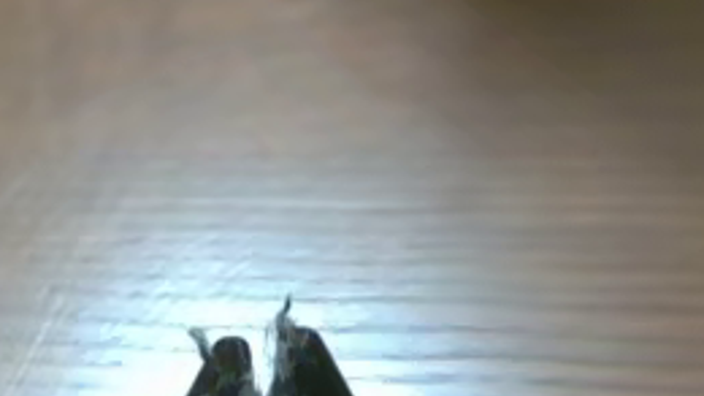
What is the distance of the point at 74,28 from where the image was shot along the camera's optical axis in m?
0.18

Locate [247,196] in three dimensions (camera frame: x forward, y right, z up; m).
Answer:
(0.181, -0.022, 0.000)

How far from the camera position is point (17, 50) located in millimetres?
181

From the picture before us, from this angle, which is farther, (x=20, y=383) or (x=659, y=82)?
(x=20, y=383)

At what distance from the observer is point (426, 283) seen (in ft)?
0.59

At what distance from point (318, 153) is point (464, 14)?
3.9 centimetres

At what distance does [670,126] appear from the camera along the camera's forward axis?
0.562ft

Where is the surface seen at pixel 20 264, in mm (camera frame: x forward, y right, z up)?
(189, -73, -15)

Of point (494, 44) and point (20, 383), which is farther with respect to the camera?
point (20, 383)

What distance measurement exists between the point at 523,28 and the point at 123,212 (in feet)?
0.29

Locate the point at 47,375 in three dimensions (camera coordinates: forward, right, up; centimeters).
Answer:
(19.3, -6.8, -3.9)

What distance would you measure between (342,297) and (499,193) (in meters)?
0.04

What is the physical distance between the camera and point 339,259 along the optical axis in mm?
182

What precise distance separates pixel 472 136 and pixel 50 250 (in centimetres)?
9.3

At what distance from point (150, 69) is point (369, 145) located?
0.05 m

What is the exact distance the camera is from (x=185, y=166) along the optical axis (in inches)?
7.15

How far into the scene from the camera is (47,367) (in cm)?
19.2

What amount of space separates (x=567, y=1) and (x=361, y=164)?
50mm

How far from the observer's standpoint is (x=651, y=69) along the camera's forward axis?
0.557 ft

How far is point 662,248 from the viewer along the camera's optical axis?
17.5 cm
